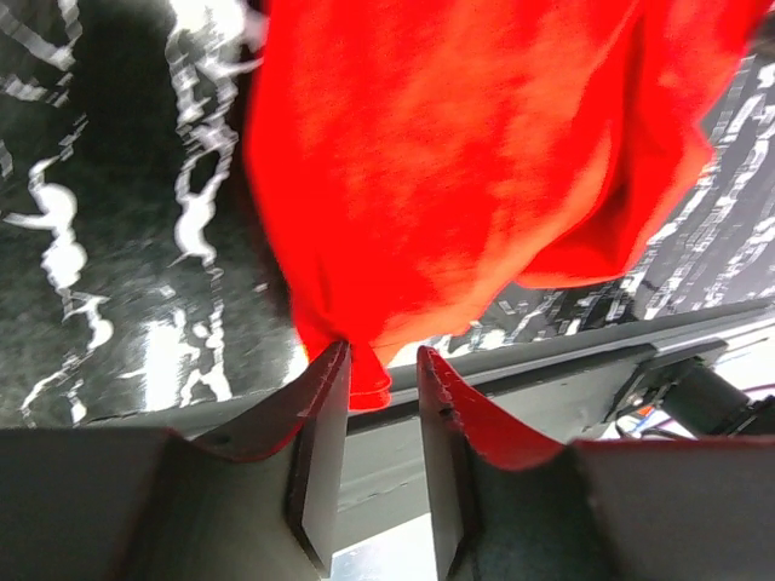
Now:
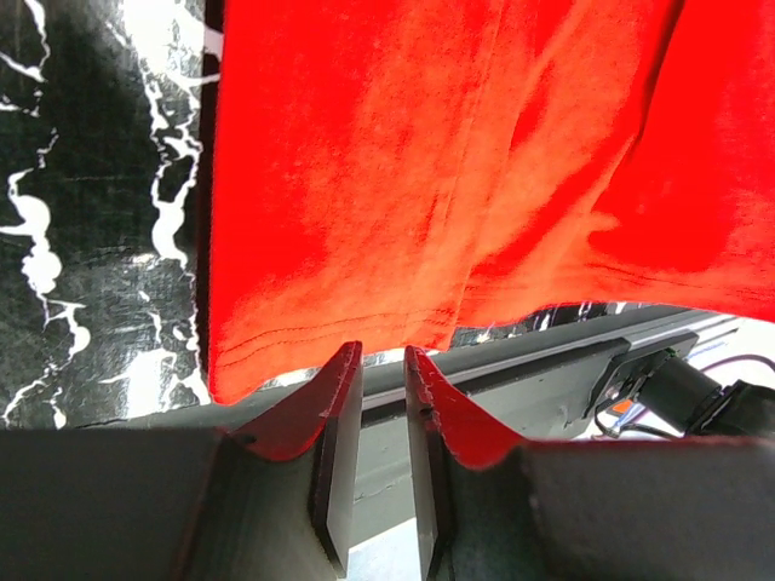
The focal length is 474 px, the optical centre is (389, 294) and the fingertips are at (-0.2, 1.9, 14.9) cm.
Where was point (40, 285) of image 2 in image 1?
[61, 279]
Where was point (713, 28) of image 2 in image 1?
out of view
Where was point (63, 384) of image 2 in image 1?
[84, 376]
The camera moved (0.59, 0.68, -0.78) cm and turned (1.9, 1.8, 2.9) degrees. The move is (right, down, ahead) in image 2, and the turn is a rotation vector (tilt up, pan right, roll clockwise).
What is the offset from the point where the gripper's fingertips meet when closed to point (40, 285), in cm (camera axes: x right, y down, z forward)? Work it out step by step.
In image 1: (61, 279)
Lens distortion: small
Corrected for the turn = (61, 279) rotated by (-1.9, -1.8, -2.9) degrees = (39, 312)
Shift in y = 312 - 285 = 27 px
Pixels from centre = 312 - 294 = 18 px
Depth = (focal length × move down - pixels from centre × move ahead) / shift = (474 × 0.68 - 18 × (-0.78)) / 27 = (322.32 - (-14.04)) / 27 = 336.36 / 27 = 12.5 cm
Right of the camera ≈ -9.4 cm
Down from the camera ≈ -0.3 cm
Offset = (right, down, depth) - fingertips = (-9.4, -0.3, 12.5) - (-0.2, 1.9, 14.9) = (-9.2, -2.2, -2.4) cm
Between the fingers? no
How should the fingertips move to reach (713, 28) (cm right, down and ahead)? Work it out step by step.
In image 1: out of view, so can't triangulate
Depth by eye ≈ 20.9 cm
Right of the camera ≈ 14.5 cm
Down from the camera ≈ -11.9 cm
Offset = (right, down, depth) - fingertips = (14.5, -11.9, 20.9) - (-0.2, 1.9, 14.9) = (14.7, -13.8, 6.0) cm
Between the fingers? no
